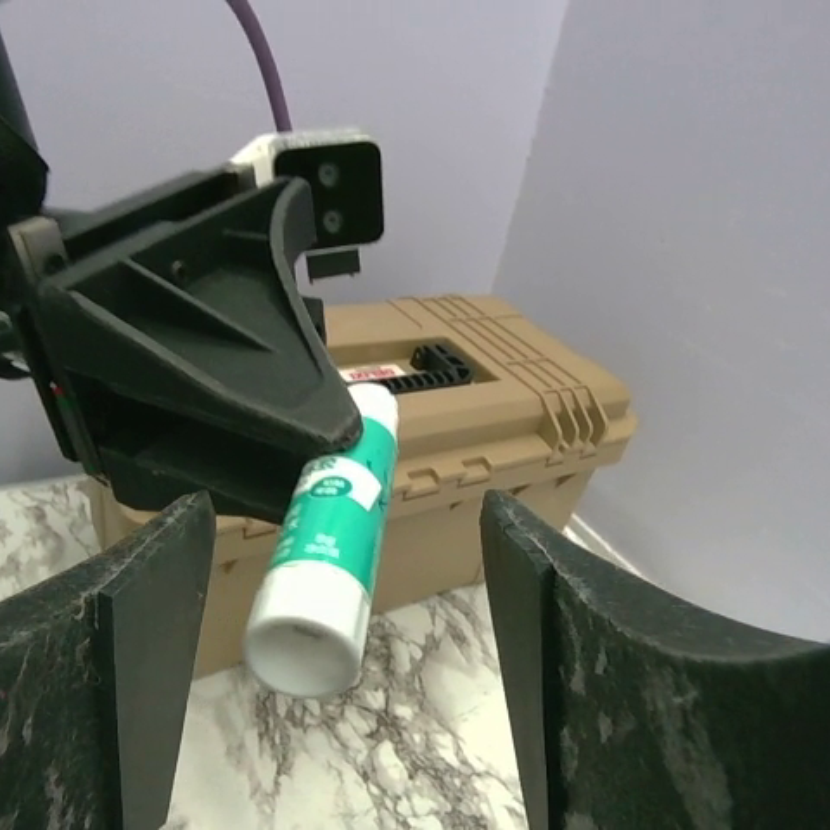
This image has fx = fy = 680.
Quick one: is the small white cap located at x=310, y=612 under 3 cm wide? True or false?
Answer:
True
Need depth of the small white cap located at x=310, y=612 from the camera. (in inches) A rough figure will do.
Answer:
4 in
